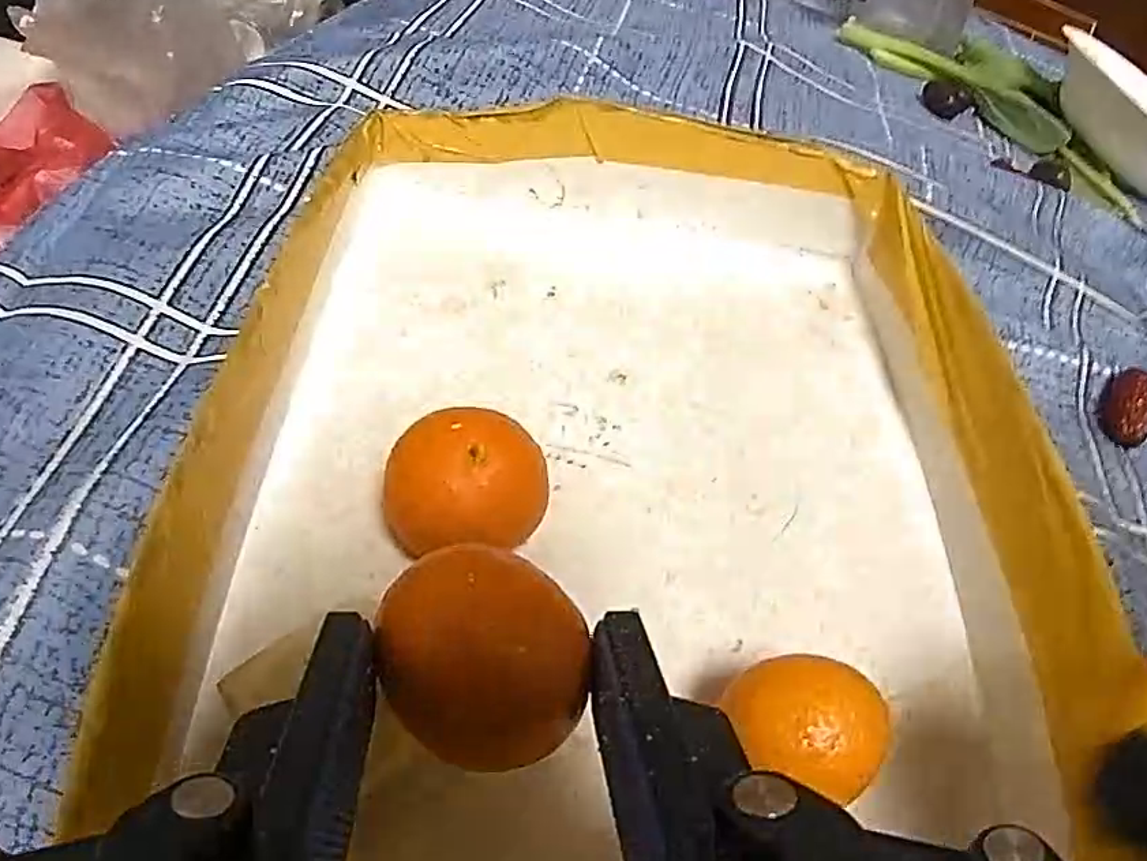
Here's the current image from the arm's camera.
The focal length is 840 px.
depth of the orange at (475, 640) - 11.3 centimeters
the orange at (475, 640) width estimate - 3.3 centimeters
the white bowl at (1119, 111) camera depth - 35.6 centimeters
